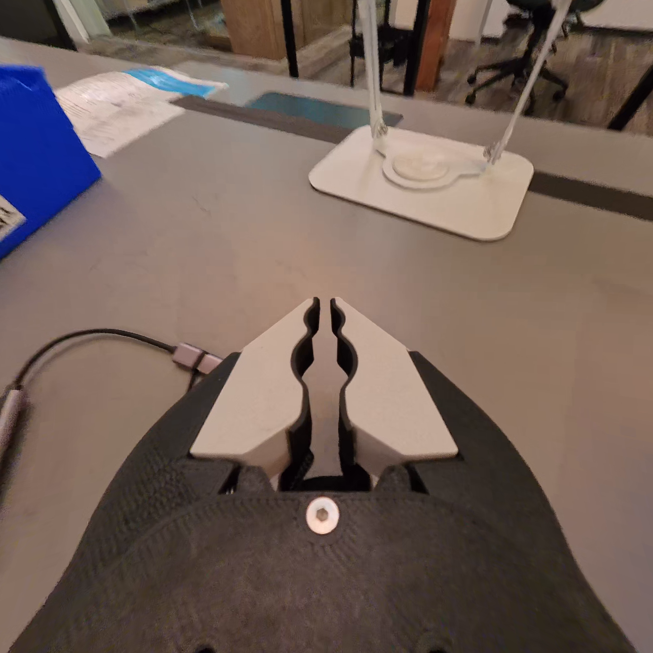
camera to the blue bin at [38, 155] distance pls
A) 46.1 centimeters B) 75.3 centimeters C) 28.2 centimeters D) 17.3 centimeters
C
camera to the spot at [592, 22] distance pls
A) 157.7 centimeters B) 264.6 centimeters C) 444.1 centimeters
B
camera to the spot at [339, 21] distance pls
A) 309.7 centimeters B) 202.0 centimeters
A
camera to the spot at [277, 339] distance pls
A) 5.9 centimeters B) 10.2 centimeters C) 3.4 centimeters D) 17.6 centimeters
B
